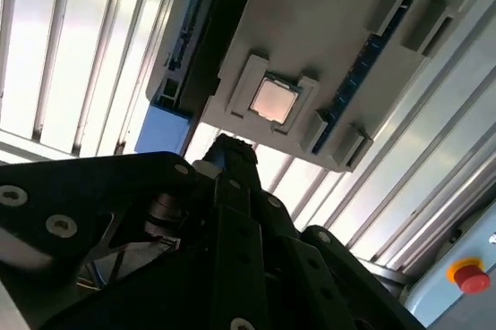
Does a 0.45 inches opening suffice to grasp the red stop button across its width? Return a boolean. -> False
Compute the depth of the red stop button in camera coordinates. -> 14.1 inches
